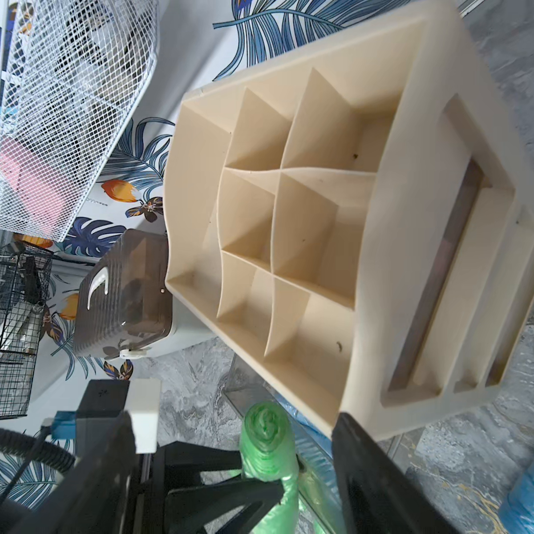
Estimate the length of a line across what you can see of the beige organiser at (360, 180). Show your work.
Physical size ≈ 19.4 cm
Edges: (281, 55), (428, 422)
Size in pixels = √((428 - 281)² + (422 - 55)²) = 395 px
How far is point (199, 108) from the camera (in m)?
0.242
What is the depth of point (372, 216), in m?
0.106
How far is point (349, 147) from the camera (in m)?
0.171
